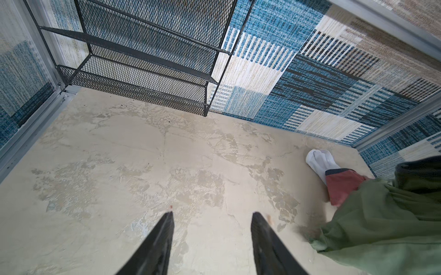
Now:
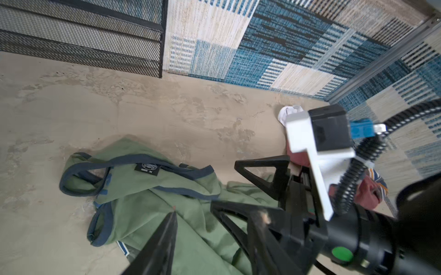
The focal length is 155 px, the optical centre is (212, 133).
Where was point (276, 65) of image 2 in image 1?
[303, 110]
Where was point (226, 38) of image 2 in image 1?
[260, 86]
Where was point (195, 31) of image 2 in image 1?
[234, 79]
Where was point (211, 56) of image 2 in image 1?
[245, 99]
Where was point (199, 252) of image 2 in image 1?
out of view
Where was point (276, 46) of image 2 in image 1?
[305, 94]
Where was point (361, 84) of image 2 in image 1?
[391, 134]
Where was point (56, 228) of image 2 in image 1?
[108, 243]
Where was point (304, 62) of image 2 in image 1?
[331, 110]
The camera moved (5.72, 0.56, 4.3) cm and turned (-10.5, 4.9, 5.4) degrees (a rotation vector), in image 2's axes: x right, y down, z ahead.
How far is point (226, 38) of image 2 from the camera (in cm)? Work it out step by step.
In image 1: (260, 86)
Lens distortion: small, but non-square pixels can throw off triangulation
Depth by eye ≈ 44.9 cm
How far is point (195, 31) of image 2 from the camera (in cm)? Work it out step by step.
In image 1: (234, 79)
Lens distortion: small, but non-square pixels can throw off triangulation
Depth by eye ≈ 42.1 cm
